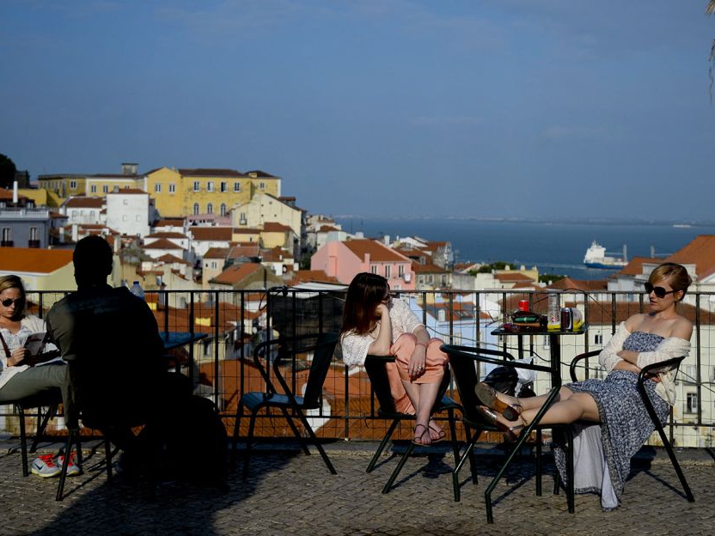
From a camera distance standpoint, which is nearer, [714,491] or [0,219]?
[714,491]

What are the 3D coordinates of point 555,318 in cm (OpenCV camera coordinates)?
(113, 29, 555)

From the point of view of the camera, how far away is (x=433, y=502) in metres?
5.34

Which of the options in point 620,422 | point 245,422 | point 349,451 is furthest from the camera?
point 245,422

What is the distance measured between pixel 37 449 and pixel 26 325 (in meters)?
0.91

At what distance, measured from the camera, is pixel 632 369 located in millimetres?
5417

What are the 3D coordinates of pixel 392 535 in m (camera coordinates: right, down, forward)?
(0.17, 1.31, 4.79)

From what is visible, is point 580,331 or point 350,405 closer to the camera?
point 580,331

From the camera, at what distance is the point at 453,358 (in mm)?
5069

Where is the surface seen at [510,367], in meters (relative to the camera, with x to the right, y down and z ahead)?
(0.78, 0.51, 4.98)

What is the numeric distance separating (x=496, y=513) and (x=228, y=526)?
140 centimetres

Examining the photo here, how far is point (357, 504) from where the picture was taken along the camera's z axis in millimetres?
5314

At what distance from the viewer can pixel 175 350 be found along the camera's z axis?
6.53 meters

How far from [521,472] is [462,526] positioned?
1110 millimetres

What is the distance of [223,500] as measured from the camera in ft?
17.7

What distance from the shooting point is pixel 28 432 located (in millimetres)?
8116

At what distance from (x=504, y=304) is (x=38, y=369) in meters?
3.27

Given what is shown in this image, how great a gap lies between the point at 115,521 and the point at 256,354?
1.25 meters

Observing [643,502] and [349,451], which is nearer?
[643,502]

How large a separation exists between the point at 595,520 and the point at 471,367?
3.27 feet

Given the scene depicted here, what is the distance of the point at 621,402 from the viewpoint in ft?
17.1

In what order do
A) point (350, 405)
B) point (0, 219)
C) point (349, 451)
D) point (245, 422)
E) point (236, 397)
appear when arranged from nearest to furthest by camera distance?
1. point (349, 451)
2. point (245, 422)
3. point (350, 405)
4. point (236, 397)
5. point (0, 219)

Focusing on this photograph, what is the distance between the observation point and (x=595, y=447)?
5230 millimetres
